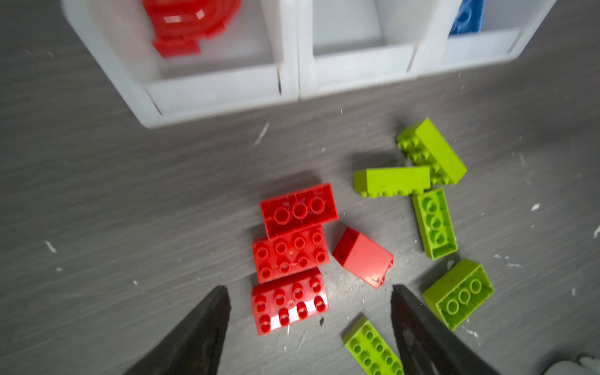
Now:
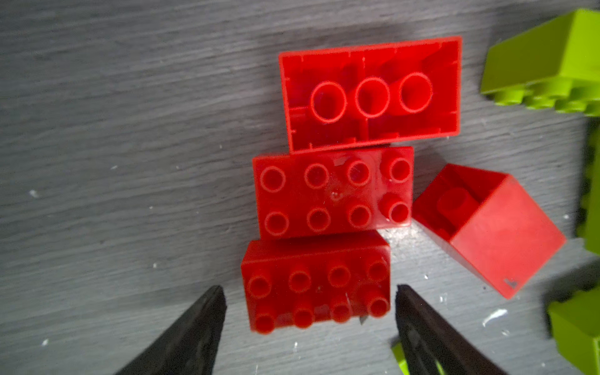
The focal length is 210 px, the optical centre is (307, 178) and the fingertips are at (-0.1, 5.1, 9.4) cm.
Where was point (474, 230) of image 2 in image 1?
[352, 258]
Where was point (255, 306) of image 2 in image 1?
[259, 319]
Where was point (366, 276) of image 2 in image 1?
[312, 292]
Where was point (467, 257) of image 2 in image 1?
[352, 271]
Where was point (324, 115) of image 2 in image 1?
[280, 221]
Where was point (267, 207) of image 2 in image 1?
[260, 266]
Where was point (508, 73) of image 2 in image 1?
[358, 186]
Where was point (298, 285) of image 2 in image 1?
[280, 302]
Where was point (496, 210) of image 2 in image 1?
[359, 247]
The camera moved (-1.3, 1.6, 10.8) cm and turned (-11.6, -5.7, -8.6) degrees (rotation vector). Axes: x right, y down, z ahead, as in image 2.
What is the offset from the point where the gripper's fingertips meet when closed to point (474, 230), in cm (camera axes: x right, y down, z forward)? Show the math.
Match in image 1: (352, 258)
Lens distortion: small
With the camera's turn undone = (352, 258) rotated by (11.6, 5.7, 8.6) degrees = (362, 221)
Disparity in x = 362 − 474 = -112 px
Pixels from centre = 362 − 307 = 55 px
Depth = (focal length × move right − pixels from centre × move ahead) ÷ disparity = (210 × (-1.3) − 55 × 10.8) ÷ (-112) = (-273 − 594) ÷ (-112) = -867 ÷ (-112) = 7.7 cm
Right of the camera = (x − centre x) × depth ÷ focal length = (474 − 307) × 7.7 ÷ 210 = 6.1 cm
Down from the camera = (y − centre y) × depth ÷ focal length = (230 − 178) × 7.7 ÷ 210 = 1.9 cm
From the fingertips = (right, down, depth) − fingertips = (6.1, 1.9, 7.7) − (-0.1, 5.1, 9.4) = (6.2, -3.2, -1.7) cm
Between the fingers? no
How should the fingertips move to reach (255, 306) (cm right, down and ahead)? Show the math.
Match in image 1: (259, 319)
Lens distortion: small, but non-square pixels can throw off triangulation
Estimated depth ≈ 8.9 cm
Right of the camera ≈ -2.2 cm
Down from the camera ≈ 5.1 cm
From the fingertips = (right, down, depth) − fingertips = (-2.2, 5.1, 8.9) − (-0.1, 5.1, 9.4) = (-2.1, 0.0, -0.5) cm
Between the fingers? maybe
